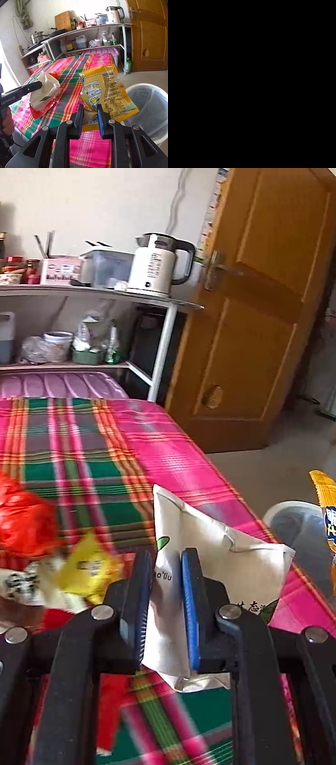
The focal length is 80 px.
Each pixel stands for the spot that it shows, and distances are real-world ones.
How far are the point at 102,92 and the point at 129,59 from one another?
113.2 cm

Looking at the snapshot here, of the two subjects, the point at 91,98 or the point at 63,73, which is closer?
the point at 91,98

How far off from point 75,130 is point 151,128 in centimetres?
38.8

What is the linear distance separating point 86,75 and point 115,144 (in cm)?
10.5

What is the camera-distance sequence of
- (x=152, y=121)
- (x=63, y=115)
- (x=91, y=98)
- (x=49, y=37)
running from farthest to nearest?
(x=49, y=37) > (x=152, y=121) > (x=63, y=115) > (x=91, y=98)

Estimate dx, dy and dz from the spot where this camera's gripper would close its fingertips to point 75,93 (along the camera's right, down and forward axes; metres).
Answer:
(-0.039, -0.009, 0.134)

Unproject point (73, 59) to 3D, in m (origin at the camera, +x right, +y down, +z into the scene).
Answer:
(-0.071, -0.170, 0.532)

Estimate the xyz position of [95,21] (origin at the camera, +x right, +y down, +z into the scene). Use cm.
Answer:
(12.8, -82.0, 80.0)

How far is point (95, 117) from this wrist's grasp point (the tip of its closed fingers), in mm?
19

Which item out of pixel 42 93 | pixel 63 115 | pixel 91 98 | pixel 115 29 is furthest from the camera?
pixel 115 29

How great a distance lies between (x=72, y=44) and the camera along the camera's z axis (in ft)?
3.923

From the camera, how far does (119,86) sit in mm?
130

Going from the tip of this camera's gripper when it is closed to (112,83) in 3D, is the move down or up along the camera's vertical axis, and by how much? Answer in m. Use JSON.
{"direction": "up", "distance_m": 0.042}

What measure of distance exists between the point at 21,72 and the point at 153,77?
2240mm

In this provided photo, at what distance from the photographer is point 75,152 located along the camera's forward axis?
0.387 ft

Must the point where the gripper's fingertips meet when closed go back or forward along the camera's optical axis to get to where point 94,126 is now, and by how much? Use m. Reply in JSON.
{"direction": "back", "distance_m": 0.019}

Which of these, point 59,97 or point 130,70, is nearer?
point 59,97

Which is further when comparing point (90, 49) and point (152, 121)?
point (90, 49)

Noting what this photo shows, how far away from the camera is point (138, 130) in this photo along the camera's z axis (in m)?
0.054

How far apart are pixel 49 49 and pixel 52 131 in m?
1.173

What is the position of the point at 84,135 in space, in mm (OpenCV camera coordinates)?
(-2, 112, 148)

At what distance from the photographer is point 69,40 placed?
1.155 metres

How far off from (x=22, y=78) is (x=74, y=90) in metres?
1.482

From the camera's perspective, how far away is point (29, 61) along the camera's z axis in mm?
1237

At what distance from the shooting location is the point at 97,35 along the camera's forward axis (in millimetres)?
1144

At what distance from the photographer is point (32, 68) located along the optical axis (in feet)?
4.219

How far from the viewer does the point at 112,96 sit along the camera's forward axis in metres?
0.122
